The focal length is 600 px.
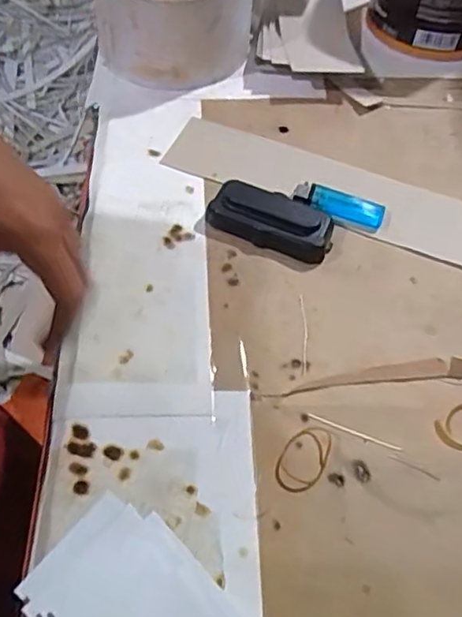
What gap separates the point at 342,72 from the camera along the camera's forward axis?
24.65 inches

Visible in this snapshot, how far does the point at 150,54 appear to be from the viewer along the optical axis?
0.60m

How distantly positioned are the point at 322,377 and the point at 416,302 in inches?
4.36

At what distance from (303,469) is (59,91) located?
4.659 feet

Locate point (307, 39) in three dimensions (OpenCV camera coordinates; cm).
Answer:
(8.6, -30.0, 65.4)

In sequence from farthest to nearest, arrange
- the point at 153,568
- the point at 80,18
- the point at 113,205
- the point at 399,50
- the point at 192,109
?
the point at 80,18, the point at 399,50, the point at 192,109, the point at 113,205, the point at 153,568

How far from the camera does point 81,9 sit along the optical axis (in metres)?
1.67

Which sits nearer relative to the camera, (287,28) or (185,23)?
(185,23)

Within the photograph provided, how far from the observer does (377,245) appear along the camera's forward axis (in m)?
0.53

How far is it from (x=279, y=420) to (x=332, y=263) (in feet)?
0.50

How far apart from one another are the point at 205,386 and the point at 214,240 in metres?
0.14

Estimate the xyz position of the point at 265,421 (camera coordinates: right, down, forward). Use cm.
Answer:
(2.3, 7.9, 43.5)

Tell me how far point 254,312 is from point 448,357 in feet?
0.49

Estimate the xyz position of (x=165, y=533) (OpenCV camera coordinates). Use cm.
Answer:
(-4.0, 13.4, 36.9)

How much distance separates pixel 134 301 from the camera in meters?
0.48

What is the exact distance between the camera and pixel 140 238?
0.51 metres

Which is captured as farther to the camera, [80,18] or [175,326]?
[80,18]

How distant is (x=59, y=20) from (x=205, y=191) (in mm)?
1392

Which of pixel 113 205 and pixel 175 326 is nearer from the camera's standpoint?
pixel 175 326

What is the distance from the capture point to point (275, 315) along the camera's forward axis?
1.575 feet

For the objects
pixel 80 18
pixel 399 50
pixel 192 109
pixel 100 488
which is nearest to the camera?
pixel 100 488

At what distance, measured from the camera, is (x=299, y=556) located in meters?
0.39

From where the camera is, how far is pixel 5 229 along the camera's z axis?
0.32 meters
